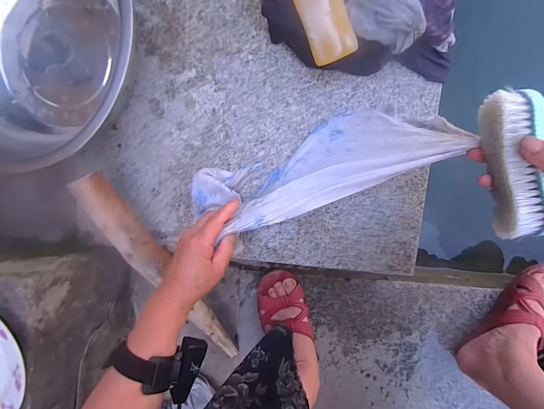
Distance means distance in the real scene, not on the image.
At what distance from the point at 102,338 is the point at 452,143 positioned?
2.074 feet

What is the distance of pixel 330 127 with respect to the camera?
1.459ft

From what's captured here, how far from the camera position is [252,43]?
1.456ft

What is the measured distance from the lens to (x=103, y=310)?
1.629ft

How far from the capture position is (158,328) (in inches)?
12.83

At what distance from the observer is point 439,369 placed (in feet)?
1.89

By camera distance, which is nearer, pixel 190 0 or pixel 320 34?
pixel 320 34

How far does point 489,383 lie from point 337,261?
12.83 inches

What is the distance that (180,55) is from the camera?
0.46 meters

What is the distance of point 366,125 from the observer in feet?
1.40

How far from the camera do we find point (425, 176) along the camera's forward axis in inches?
17.48

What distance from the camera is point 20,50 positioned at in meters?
0.48

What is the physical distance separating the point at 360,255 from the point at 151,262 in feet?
1.13

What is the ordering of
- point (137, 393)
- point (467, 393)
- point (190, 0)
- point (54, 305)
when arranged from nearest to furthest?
1. point (137, 393)
2. point (54, 305)
3. point (190, 0)
4. point (467, 393)

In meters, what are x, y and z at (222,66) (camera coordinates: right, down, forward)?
(-0.080, -0.222, 0.453)

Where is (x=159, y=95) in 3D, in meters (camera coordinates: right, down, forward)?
(-0.188, -0.182, 0.469)

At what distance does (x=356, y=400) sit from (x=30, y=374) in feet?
1.90

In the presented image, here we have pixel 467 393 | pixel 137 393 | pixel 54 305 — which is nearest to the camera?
pixel 137 393

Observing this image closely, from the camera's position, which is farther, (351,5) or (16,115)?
(16,115)

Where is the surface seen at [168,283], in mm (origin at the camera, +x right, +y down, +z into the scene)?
(-127, 97, 345)

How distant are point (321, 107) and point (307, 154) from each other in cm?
7.6

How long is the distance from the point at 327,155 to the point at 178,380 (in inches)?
14.55

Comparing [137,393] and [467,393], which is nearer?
[137,393]
